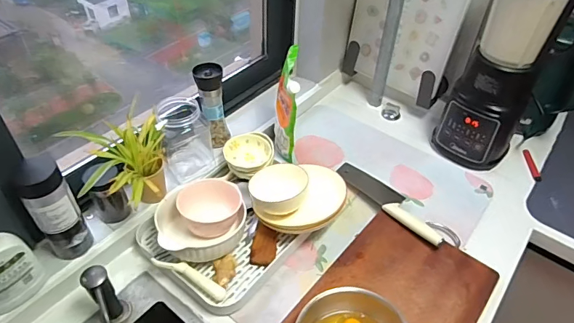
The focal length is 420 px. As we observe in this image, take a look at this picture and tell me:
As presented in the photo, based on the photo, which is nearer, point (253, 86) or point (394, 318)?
point (394, 318)

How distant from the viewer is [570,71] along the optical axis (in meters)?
0.90

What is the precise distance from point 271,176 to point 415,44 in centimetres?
51.8

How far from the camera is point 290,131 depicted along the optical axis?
0.89 m

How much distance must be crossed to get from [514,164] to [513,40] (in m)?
0.34

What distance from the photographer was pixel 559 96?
949mm

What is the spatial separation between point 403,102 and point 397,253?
485 mm

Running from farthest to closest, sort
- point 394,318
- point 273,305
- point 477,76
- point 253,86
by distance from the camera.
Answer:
1. point 253,86
2. point 477,76
3. point 273,305
4. point 394,318

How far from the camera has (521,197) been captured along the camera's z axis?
90.9 cm

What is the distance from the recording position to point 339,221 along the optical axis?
85.0 centimetres

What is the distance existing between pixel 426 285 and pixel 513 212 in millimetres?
311

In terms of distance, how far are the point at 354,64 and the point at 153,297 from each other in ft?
2.55

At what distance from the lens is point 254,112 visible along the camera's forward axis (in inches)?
41.35

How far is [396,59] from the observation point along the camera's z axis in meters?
1.06

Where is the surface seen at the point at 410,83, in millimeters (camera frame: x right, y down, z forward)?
(319, -201, 1072)

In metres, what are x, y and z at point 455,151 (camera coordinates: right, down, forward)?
(0.389, -0.023, 0.958)

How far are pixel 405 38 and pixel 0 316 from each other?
0.99 m

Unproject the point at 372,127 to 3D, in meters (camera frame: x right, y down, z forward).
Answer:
(0.221, -0.087, 1.076)

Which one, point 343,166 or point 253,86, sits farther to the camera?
point 253,86

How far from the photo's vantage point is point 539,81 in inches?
38.76

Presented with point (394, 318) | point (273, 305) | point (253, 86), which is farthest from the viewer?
point (253, 86)

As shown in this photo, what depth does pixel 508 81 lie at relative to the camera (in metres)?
0.83

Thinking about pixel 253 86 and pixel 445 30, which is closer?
pixel 445 30
